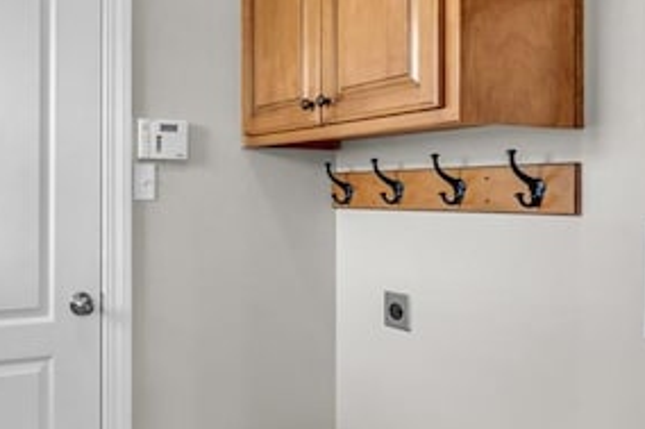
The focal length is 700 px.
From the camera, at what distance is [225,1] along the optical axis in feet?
7.38

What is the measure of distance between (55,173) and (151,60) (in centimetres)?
47

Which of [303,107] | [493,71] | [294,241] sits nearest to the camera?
[493,71]

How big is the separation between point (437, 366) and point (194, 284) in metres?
0.75

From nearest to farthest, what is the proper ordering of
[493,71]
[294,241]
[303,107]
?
[493,71] < [303,107] < [294,241]

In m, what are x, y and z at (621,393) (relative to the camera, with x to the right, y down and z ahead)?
(0.61, 0.38, 1.68)

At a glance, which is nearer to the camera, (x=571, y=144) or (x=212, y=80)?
(x=571, y=144)

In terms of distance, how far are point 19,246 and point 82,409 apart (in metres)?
0.53

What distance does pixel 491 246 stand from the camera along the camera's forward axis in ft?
6.41

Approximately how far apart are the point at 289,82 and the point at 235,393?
1.02m

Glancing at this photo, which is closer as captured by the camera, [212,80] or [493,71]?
[493,71]

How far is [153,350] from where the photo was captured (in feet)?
6.96

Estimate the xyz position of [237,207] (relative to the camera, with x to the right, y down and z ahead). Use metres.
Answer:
(-0.29, -0.02, 2.28)

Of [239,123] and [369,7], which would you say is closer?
[369,7]

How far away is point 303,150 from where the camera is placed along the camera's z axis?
2410 mm

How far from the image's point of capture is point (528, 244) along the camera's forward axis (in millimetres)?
1864

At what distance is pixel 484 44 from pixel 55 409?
1.50 metres

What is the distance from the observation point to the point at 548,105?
1.68 m

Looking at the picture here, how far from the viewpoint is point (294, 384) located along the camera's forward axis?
241 centimetres

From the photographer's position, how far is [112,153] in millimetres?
2003

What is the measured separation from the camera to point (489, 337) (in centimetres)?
196

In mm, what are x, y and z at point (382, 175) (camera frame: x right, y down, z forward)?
(169, -122, 2235)

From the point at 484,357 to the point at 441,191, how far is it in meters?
0.46
